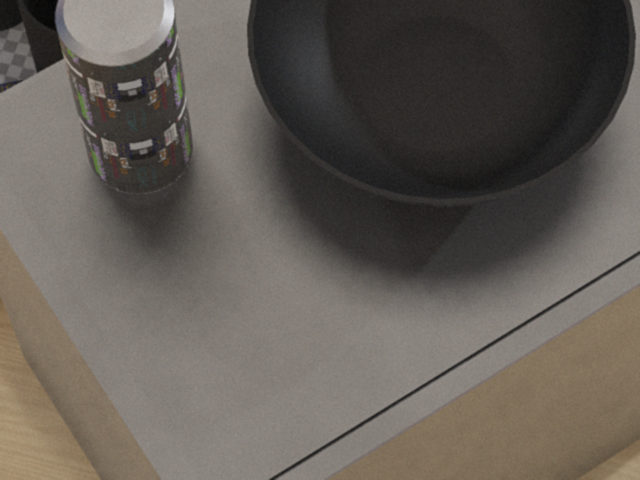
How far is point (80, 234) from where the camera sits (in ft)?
3.228

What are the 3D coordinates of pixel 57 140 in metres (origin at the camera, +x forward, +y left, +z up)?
(1.007, 0.133, 0.050)

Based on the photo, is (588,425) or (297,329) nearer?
(297,329)

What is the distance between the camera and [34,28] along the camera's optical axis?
1277mm

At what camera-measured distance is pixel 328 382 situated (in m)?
0.949

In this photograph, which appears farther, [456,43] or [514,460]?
[514,460]

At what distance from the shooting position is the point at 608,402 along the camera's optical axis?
3.691 ft

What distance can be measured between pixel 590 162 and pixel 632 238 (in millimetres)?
46

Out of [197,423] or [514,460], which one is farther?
[514,460]

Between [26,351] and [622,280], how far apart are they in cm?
42.8

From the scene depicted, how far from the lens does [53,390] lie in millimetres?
1211

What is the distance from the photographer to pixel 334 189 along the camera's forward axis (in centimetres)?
99.3

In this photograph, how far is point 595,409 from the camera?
112.1 centimetres

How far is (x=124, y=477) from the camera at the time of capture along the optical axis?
109.2 centimetres

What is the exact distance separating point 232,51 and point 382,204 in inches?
4.61

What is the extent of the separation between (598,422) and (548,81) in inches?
9.38

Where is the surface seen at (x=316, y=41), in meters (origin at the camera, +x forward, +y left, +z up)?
(1.013, 0.002, 0.101)

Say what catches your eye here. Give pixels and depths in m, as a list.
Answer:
- bowl [442, 89]: 1.013 m
